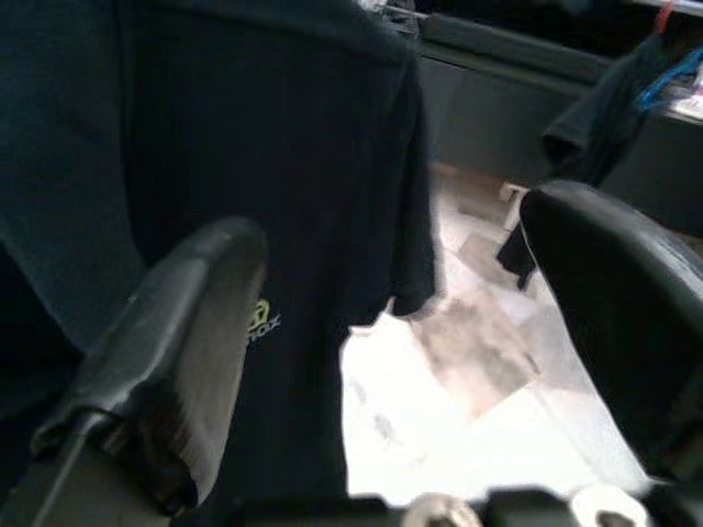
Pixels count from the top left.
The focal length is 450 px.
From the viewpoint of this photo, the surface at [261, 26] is 16 centimetres away.
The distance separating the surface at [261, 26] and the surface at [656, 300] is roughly 16 centimetres.
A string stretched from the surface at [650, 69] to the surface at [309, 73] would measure 88 centimetres.
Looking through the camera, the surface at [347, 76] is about 20 centimetres away.
